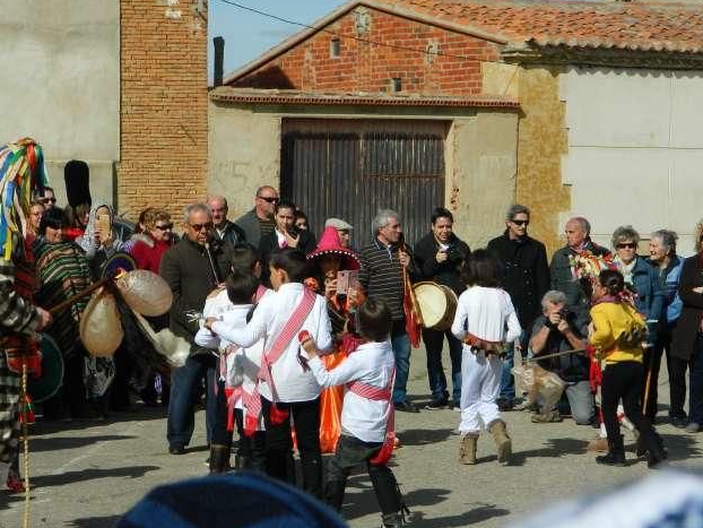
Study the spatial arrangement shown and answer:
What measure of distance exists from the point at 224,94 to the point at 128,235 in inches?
243

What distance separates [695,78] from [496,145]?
3.99 metres

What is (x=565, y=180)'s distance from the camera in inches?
842

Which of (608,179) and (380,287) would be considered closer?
(380,287)

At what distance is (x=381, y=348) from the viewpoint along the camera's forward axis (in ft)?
26.1

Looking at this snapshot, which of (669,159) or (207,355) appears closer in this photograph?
(207,355)

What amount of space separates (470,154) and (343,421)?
13175mm

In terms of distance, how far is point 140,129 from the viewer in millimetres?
19147

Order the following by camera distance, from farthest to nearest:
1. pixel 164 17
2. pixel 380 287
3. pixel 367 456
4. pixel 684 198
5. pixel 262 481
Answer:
1. pixel 684 198
2. pixel 164 17
3. pixel 380 287
4. pixel 367 456
5. pixel 262 481

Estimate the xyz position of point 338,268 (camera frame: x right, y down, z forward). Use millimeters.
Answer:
(-94, 33, 10478)

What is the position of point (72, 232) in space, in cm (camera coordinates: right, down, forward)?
(-234, -27, 1217)

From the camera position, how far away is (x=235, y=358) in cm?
831

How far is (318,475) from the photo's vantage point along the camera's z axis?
26.2ft

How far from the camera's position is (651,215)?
72.8ft

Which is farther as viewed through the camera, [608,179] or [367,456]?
[608,179]

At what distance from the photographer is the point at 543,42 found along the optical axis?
20962 mm

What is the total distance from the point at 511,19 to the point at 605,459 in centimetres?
1405

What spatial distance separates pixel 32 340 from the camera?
7236mm

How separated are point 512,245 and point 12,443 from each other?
22.2 ft

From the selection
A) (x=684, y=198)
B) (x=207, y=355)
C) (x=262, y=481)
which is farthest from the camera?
(x=684, y=198)

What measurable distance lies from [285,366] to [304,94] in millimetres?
12113

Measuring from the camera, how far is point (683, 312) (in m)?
12.1

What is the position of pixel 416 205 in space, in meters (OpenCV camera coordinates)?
(0.93, -0.84, 20.63)
